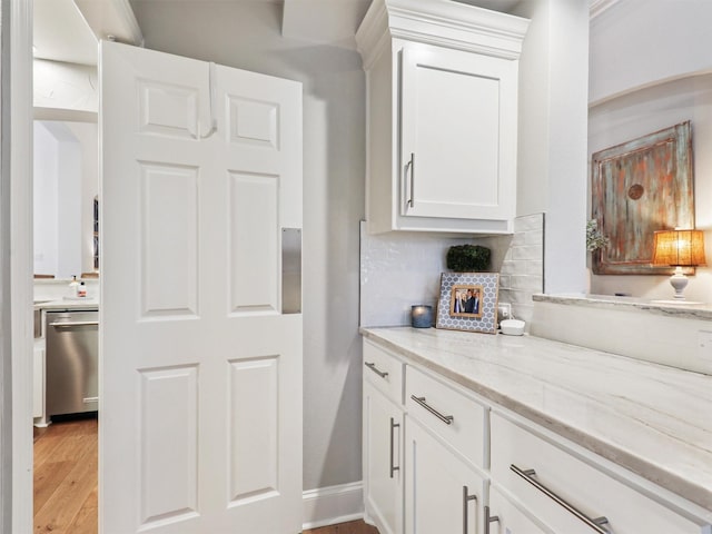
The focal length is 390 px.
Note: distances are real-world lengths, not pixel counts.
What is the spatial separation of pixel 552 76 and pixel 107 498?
246 centimetres

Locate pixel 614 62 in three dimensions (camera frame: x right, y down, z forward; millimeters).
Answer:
(1848, -1458, 2803)

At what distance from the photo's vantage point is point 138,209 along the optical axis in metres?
1.52

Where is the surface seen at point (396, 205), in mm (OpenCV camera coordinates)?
(171, -259, 1648)

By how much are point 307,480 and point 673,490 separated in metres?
1.65

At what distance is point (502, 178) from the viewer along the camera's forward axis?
5.75ft

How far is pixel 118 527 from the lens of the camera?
1513 millimetres

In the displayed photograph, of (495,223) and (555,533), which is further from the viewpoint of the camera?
(495,223)

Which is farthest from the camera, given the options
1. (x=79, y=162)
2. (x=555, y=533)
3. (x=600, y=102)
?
(x=79, y=162)

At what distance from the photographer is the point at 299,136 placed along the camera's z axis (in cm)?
178

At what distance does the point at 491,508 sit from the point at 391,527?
782 mm

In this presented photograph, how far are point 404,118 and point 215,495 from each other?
69.4 inches

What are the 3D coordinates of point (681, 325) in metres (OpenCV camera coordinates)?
(0.95, 0.17, 1.15)

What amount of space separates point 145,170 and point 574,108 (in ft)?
5.88

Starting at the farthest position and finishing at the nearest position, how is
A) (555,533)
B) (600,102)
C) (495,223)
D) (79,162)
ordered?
(79,162) > (600,102) > (495,223) > (555,533)

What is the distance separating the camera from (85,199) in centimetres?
402

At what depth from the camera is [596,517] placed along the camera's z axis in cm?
68

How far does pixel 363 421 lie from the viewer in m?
1.91

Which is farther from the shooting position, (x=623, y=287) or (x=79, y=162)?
(x=79, y=162)

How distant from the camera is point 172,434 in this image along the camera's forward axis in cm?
159

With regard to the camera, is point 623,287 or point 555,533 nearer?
point 555,533

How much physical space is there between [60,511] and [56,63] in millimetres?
2575

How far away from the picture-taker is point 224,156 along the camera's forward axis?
5.40 feet
